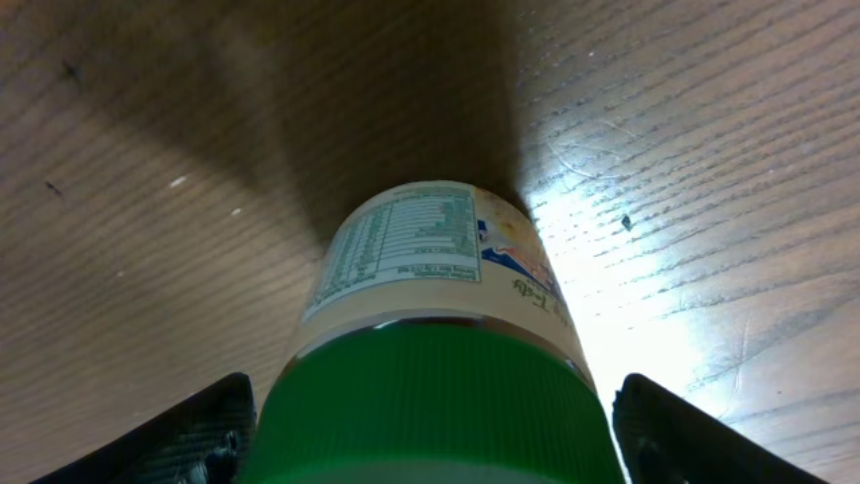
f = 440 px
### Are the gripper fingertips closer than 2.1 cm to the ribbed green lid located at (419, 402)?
no

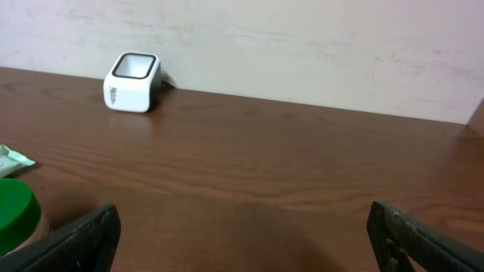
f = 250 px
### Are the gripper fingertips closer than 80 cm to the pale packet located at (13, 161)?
yes

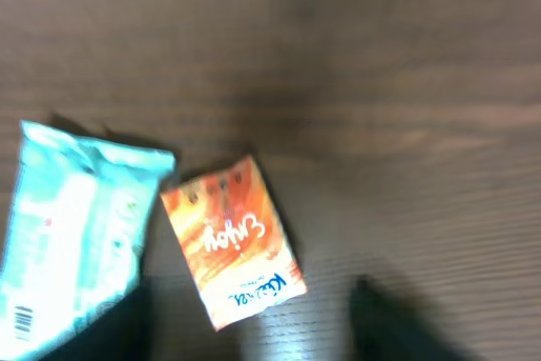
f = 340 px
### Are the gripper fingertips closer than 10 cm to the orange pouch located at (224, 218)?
yes

